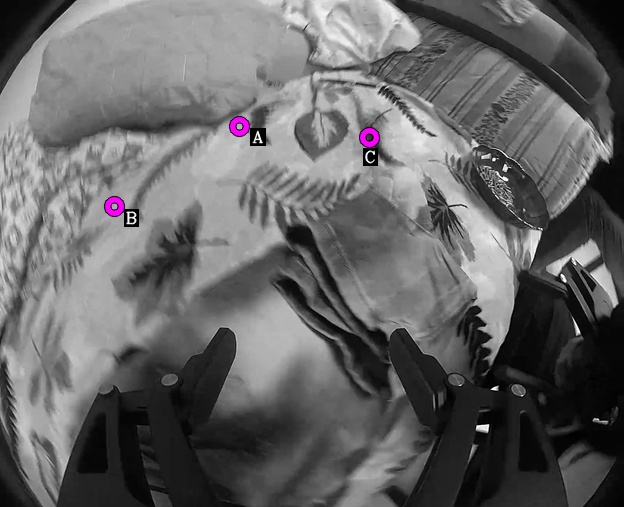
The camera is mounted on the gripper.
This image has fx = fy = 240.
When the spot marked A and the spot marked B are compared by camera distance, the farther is the spot marked A.
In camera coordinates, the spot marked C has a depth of 36.2 centimetres.
